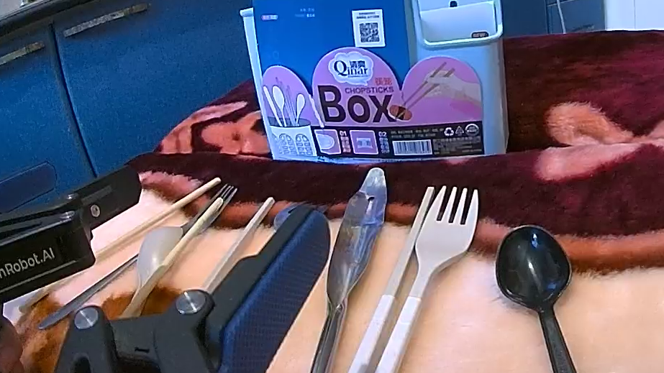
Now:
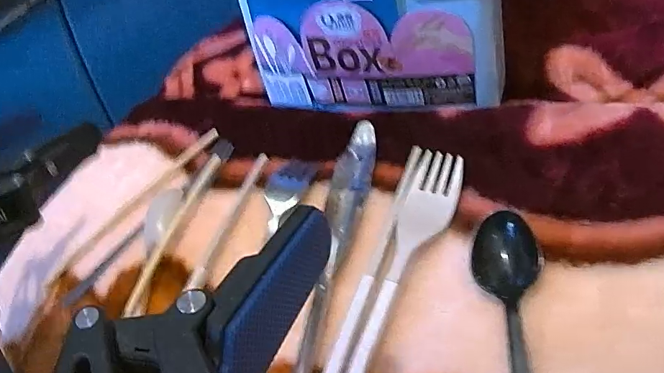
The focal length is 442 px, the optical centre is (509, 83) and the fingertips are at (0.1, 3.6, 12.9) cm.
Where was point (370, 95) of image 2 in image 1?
[379, 146]
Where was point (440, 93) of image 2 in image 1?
[448, 142]
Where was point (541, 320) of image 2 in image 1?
[577, 324]
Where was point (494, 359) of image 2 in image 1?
[532, 365]
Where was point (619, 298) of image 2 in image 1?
[651, 298]
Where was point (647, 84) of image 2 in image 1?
[646, 131]
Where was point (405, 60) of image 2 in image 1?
[415, 109]
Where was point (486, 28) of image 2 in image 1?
[493, 79]
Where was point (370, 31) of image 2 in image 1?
[381, 79]
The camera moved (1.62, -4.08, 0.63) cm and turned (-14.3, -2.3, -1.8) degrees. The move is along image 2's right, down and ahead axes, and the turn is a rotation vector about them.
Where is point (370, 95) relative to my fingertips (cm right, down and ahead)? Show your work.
In image 1: (379, 146)
Lens distortion: small
Without the rotation = (379, 146) rotated by (14.3, 2.3, 1.8) degrees = (398, 31)
Disparity in y = 31 - 95 = -64 px
Pixels from centre = 31 - 83 = -52 px
Depth = (focal length · move down - pixels from centre · move ahead) / disparity = (442 · (-4.08) - (-52) · 0.63) / (-64) = (-1803.36 - (-32.76)) / (-64) = -1770.6 / (-64) = 27.7 cm
Right of the camera ≈ -9.0 cm
Down from the camera ≈ 0.8 cm
Offset = (right, down, depth) - fingertips = (-9.0, 0.8, 27.7) - (0.1, 3.6, 12.9) = (-9.1, -2.8, 14.8) cm
Between the fingers? no
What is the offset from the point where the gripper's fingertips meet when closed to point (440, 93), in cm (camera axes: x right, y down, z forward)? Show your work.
In image 1: (448, 142)
Lens distortion: small
Without the rotation = (448, 142) rotated by (14.3, 2.3, 1.8) degrees = (466, 29)
Disparity in y = 29 - 93 = -64 px
Pixels from centre = 29 - 83 = -54 px
Depth = (focal length · move down - pixels from centre · move ahead) / disparity = (442 · (-4.08) - (-54) · 0.63) / (-64) = (-1803.36 - (-34.02)) / (-64) = -1769.34 / (-64) = 27.6 cm
Right of the camera = (x - centre x) · depth / focal length = (440 - 509) · 27.6 / 442 = -4.3 cm
Down from the camera = (y - centre y) · depth / focal length = (93 - 83) · 27.6 / 442 = 0.6 cm
Offset = (right, down, depth) - fingertips = (-4.3, 0.6, 27.6) - (0.1, 3.6, 12.9) = (-4.4, -3.0, 14.7) cm
Between the fingers? no
